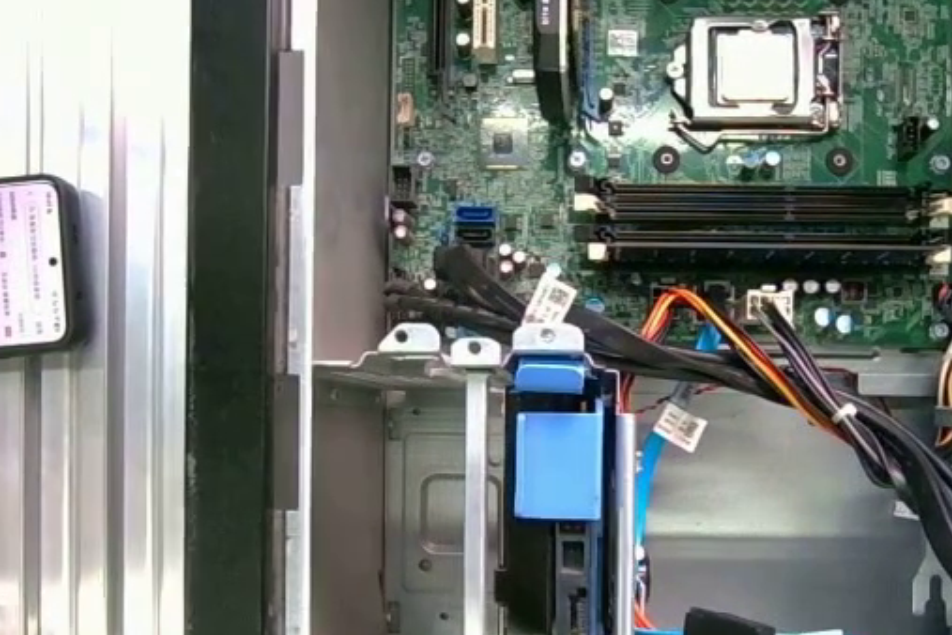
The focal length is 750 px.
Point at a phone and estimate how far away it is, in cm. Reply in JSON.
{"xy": [21, 215], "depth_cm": 33.3}
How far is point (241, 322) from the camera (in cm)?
16.7
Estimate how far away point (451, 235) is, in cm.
32.2
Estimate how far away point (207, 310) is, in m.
0.166
